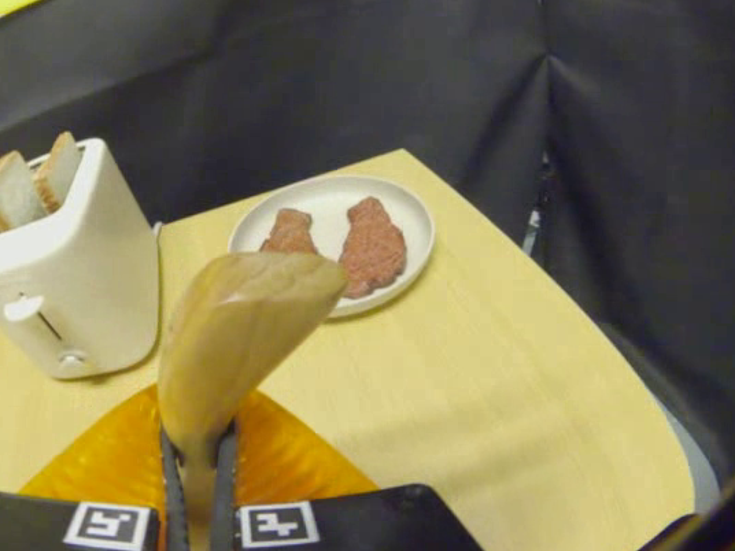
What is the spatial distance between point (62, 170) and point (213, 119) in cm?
28.4

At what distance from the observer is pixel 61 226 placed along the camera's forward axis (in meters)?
0.26

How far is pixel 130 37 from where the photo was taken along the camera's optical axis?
1.400ft

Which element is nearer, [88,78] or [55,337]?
[55,337]

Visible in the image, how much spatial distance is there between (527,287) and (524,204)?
595mm

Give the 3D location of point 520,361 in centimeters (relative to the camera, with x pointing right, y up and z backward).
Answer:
(12.6, -7.7, -32.9)

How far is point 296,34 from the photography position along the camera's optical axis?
0.52 metres

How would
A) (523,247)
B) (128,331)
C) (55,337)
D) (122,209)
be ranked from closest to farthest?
(55,337) → (128,331) → (122,209) → (523,247)

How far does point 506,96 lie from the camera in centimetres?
71.8

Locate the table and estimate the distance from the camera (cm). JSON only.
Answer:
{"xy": [514, 369], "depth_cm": 32.4}

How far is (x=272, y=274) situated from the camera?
8.5 cm

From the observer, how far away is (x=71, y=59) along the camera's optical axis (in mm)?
407

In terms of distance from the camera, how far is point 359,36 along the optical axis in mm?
555

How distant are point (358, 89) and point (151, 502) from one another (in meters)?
0.65

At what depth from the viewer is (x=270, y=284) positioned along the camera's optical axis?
83 mm

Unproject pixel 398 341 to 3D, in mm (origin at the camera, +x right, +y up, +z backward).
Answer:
(28, -60, -357)

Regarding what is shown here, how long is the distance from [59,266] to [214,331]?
252 millimetres

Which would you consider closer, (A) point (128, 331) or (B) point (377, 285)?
(A) point (128, 331)
